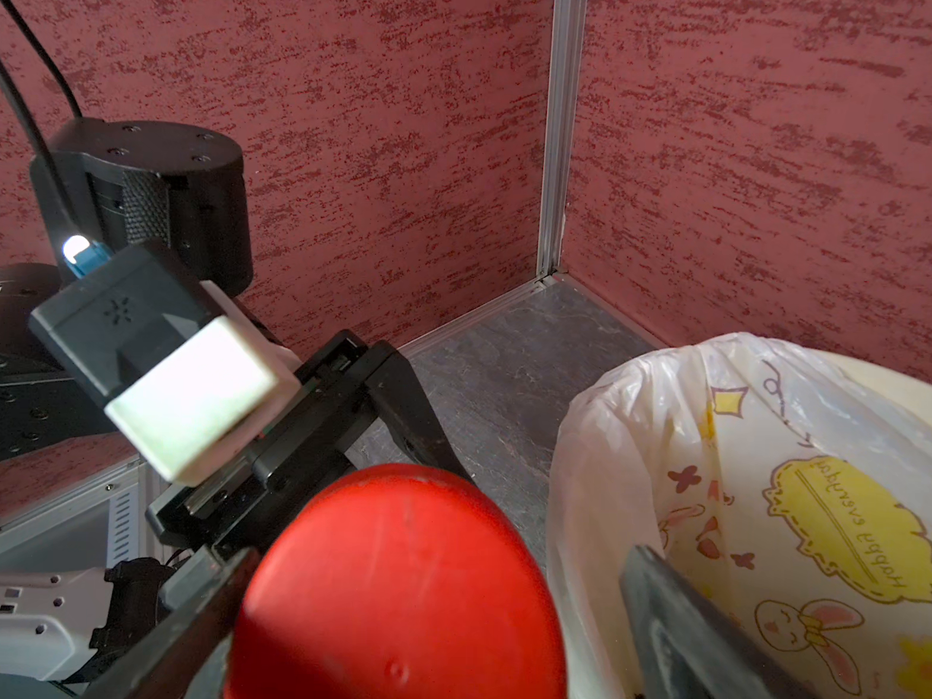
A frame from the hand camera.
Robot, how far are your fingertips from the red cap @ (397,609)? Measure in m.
0.019 m
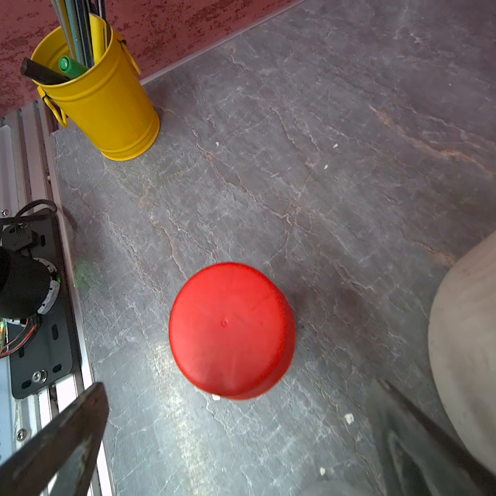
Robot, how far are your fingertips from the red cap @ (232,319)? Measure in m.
0.054 m
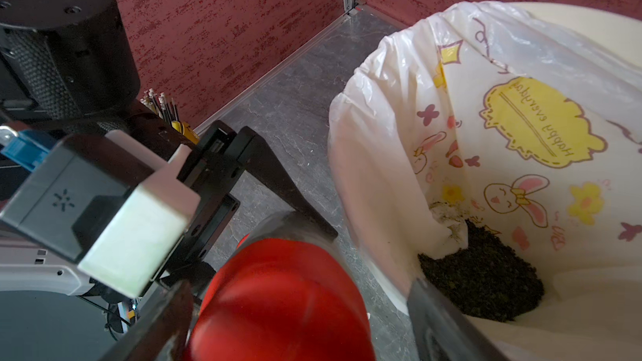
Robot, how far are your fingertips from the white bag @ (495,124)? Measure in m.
0.274 m
